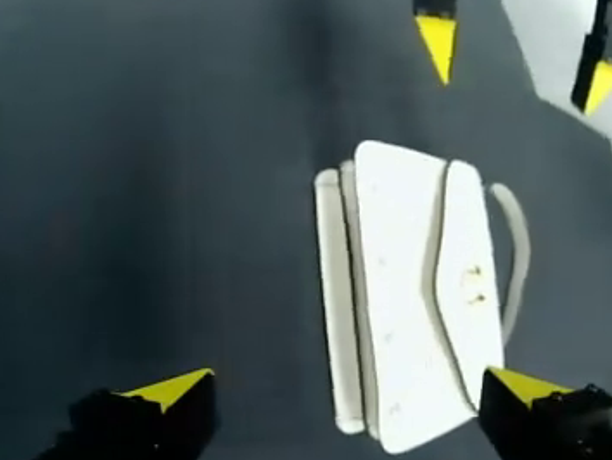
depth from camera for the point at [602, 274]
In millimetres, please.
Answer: 426 millimetres
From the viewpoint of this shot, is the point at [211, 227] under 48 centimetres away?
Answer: yes
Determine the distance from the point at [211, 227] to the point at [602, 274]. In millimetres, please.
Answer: 552 millimetres
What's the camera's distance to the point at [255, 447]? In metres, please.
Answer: 0.213 metres
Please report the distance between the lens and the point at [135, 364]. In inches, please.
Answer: 7.9 inches
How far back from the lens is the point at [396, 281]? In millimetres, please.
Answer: 216 millimetres
